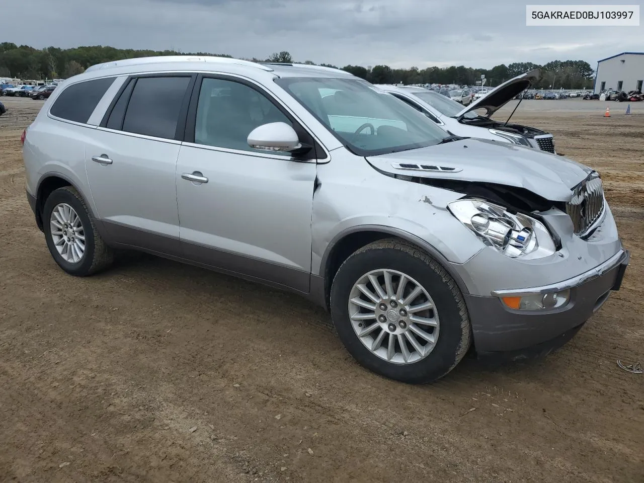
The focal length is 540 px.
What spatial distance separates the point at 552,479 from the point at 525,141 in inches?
279

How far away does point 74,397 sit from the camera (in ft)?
10.3

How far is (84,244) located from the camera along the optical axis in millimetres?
4906

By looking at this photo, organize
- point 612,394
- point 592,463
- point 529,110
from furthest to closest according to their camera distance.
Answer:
point 529,110, point 612,394, point 592,463

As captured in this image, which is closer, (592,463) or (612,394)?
(592,463)

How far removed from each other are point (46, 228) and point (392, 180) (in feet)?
12.1

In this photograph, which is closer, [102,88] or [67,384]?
[67,384]

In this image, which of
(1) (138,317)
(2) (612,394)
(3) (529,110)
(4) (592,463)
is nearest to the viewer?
(4) (592,463)

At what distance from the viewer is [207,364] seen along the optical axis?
3.51 meters

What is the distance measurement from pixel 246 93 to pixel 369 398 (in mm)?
2217

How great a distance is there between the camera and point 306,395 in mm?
3156

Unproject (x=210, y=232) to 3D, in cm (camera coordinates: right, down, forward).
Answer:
(-81, -6, 388)

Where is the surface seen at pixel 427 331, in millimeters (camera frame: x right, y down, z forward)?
(613, 520, 3111)

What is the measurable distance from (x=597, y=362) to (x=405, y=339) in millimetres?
1363

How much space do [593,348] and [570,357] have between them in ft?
0.80

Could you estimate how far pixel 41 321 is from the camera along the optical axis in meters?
4.14

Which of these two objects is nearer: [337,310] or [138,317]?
[337,310]

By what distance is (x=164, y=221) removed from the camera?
13.6 feet

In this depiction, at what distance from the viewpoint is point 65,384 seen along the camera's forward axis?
327 cm

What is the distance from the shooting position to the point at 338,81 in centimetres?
425

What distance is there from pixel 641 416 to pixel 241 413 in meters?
2.20

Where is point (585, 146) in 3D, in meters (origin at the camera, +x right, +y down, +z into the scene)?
(7.94, -2.85, 16.17)

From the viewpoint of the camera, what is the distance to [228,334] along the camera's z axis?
12.9 feet
